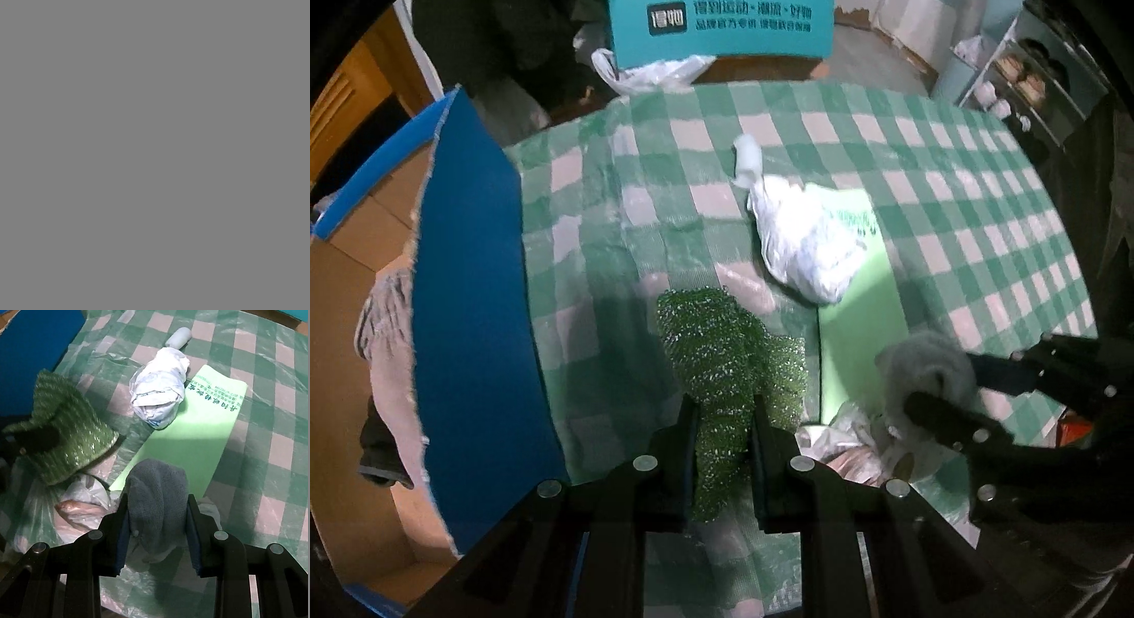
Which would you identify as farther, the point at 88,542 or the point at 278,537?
the point at 278,537

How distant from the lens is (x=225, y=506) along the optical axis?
165mm

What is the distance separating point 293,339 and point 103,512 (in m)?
0.322

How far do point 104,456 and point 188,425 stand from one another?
3.49 inches

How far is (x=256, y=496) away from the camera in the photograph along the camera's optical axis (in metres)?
0.163

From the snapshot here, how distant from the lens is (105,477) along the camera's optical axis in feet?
0.590

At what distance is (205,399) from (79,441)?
5.14 inches

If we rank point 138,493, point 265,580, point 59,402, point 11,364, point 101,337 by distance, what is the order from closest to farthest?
point 265,580 < point 138,493 < point 59,402 < point 11,364 < point 101,337

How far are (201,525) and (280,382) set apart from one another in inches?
8.15

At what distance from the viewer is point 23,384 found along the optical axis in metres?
0.186

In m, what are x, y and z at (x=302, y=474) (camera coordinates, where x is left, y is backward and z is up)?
(-0.161, -0.159, -0.014)

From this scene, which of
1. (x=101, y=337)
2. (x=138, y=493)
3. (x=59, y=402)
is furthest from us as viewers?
(x=101, y=337)

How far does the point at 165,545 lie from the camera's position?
10.6 cm

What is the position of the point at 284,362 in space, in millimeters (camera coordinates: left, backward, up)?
(-172, -178, 132)

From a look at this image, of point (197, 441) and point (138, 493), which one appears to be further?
point (197, 441)

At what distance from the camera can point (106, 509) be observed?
5.85 inches

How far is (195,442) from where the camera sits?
17.8cm

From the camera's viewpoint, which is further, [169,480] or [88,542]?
[169,480]

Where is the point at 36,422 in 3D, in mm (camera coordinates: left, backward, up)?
(91, -123, 30)

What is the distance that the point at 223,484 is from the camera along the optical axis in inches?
6.68

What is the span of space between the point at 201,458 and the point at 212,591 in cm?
12.7

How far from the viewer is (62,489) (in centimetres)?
17.4

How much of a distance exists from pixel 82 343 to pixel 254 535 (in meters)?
0.333
